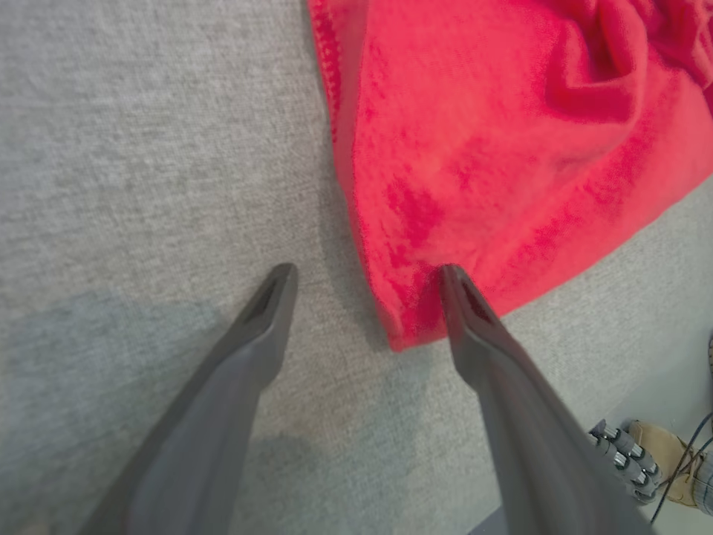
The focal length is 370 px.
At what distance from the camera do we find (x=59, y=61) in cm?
6.5

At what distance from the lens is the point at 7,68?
6.1 centimetres

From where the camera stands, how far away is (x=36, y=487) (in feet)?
0.214

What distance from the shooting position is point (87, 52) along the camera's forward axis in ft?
0.219

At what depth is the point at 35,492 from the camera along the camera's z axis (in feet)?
0.213

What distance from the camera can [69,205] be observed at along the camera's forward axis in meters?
0.068

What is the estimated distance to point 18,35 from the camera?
0.199ft
